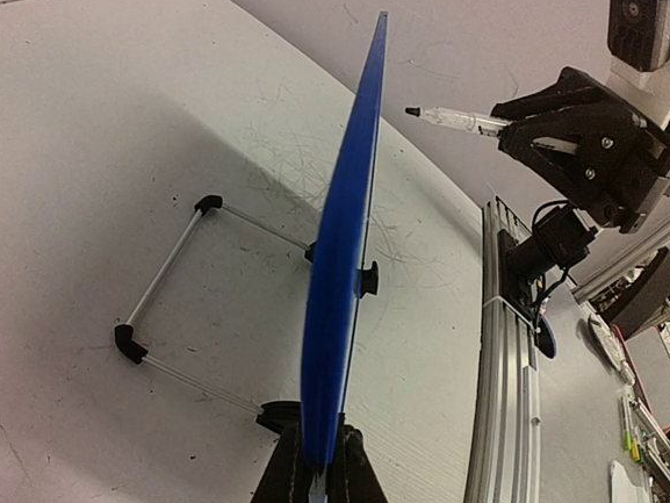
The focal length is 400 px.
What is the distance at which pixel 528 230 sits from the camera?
0.756 meters

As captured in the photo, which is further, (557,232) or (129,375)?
(557,232)

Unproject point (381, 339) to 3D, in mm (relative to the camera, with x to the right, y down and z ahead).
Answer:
(42, 80, 351)

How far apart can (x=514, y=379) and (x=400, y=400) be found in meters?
0.194

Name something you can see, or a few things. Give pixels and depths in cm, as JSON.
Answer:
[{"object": "white marker", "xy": [454, 117], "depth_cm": 17.2}, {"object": "blue strip", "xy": [350, 222], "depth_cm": 5.7}]

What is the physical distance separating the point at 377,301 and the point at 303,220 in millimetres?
107

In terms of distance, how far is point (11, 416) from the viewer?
145mm

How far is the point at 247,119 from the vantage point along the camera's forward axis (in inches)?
16.99

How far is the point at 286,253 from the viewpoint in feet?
1.123

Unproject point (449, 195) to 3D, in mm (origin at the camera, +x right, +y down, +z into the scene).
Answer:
(199, -95, 661)

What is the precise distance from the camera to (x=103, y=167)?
0.272 meters

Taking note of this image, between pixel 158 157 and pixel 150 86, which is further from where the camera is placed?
pixel 150 86

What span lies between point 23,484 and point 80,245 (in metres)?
0.156

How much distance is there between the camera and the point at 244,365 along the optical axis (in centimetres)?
25.5

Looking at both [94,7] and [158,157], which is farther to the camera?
[94,7]

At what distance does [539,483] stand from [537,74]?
0.637 meters

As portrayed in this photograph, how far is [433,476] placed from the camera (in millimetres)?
289

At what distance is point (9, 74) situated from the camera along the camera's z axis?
0.825 feet
